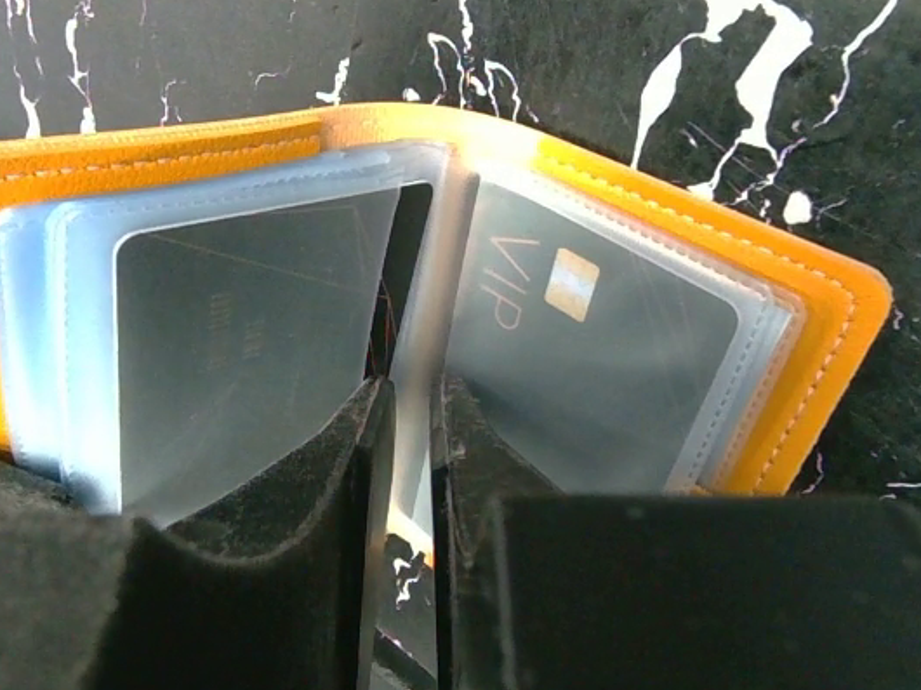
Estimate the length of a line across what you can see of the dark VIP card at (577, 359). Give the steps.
Physical size ~ 4.8 cm
Opposite edges: (457, 299), (696, 419)
Apparent size = sqrt((696 - 457)**2 + (419 - 299)**2) = 267 px
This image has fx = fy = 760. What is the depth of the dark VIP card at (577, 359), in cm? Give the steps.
Depth = focal length * physical size / apparent size = 760 * 4.8 / 267 = 13.7 cm
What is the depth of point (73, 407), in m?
0.108
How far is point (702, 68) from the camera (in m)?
0.110
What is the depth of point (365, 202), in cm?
12.6
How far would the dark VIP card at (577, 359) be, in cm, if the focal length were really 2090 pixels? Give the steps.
Depth = focal length * physical size / apparent size = 2090 * 4.8 / 267 = 37.6 cm
